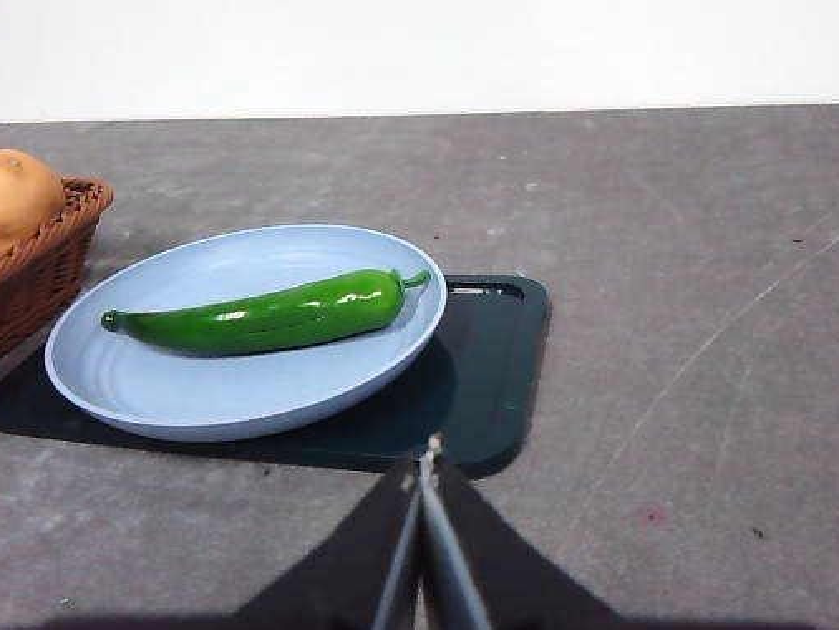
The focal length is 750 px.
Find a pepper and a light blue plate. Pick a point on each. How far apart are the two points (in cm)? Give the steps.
Pepper: at (358, 302), depth ≈ 37.9 cm
Light blue plate: at (148, 390), depth ≈ 36.6 cm
Offset in the image plane ≈ 11.0 cm
Depth offset = 37.9 − 36.6 = 1.3 cm
Total distance = √(offset in the image plane² + depth offset²) = √(11.0² + 1.3²) = 11.1 cm
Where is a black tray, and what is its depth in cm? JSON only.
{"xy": [465, 390], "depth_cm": 35.4}
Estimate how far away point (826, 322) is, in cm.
38.1
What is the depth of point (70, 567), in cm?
28.6
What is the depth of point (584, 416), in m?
0.34
